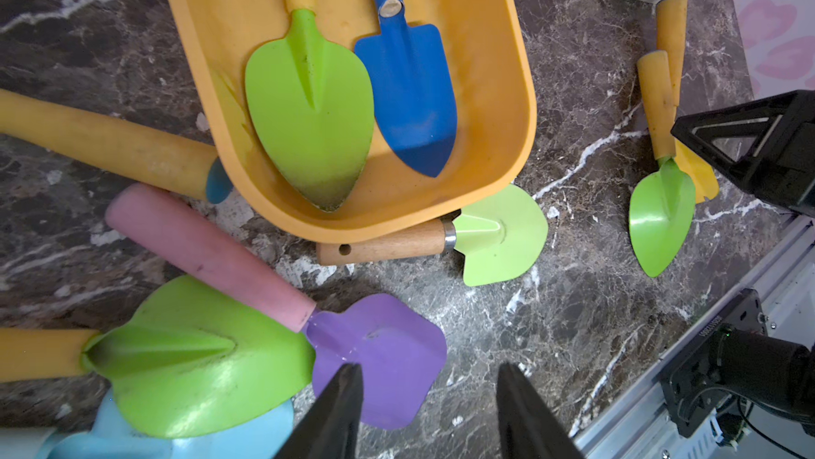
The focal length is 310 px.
the light green shovel near x=499, y=231 depth along approach from the fingertips = 13 centimeters
the blue shovel near x=401, y=55 relative to gripper = left 2 centimeters; up 8 centimeters; forward 16 centimeters
L/R offset from the fingertips to the purple shovel near x=376, y=336 = left 3 centimeters
axial distance tip to the purple shovel near x=376, y=336 = 7 centimeters
